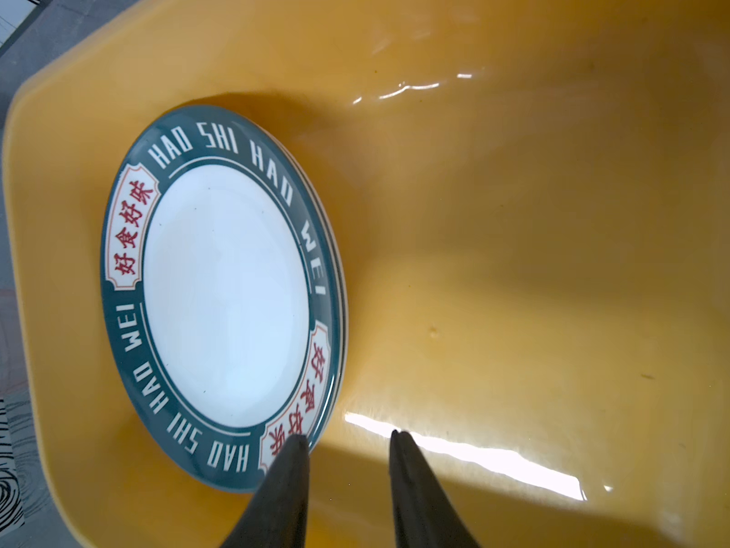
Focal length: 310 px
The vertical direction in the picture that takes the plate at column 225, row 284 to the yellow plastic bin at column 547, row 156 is up.
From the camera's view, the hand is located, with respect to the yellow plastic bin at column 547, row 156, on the left.
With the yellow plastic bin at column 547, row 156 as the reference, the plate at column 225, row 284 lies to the left in the picture.
